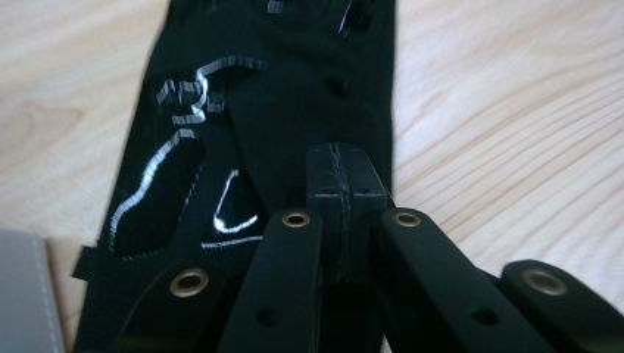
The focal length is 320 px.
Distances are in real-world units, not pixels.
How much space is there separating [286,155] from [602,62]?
0.136m

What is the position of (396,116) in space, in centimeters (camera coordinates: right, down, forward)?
(3.2, -2.3, 12.2)

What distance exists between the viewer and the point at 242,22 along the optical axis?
123 mm

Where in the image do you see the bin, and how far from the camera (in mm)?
(281, 96), 114 mm

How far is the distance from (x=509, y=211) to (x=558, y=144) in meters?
0.034

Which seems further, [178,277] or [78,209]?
[78,209]

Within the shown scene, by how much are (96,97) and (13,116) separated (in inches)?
1.35

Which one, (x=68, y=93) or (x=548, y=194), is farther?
(x=68, y=93)

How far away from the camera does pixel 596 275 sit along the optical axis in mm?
106

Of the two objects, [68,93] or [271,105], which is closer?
[271,105]

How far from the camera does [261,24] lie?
12.4 cm

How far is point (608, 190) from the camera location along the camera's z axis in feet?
0.376

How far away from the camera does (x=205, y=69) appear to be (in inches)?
4.46

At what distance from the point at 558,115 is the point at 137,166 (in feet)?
0.515

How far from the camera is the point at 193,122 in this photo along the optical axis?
0.367 feet

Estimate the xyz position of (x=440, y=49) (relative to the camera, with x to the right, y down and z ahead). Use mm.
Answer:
(55, -54, 135)

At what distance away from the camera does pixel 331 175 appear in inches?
3.58

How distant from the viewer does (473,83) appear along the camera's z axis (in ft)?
0.426
